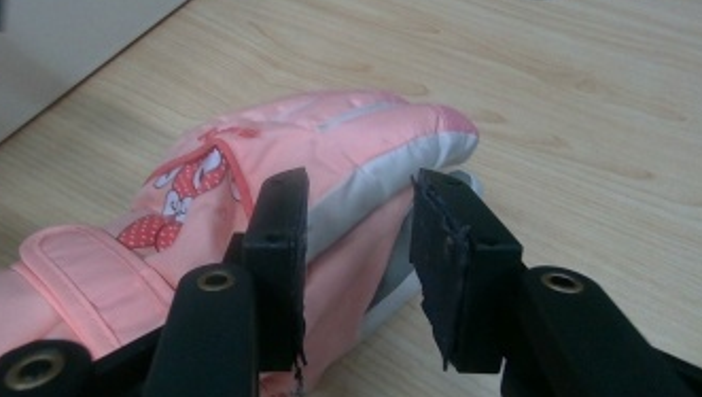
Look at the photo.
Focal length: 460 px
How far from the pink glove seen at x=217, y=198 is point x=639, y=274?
8.3 inches

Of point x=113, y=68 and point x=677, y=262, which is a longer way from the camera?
point x=113, y=68

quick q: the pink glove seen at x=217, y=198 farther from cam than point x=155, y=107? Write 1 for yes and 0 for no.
0

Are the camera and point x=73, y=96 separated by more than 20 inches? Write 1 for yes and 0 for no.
0

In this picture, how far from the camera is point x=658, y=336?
8.6 inches

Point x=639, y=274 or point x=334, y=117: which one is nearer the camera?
point x=334, y=117

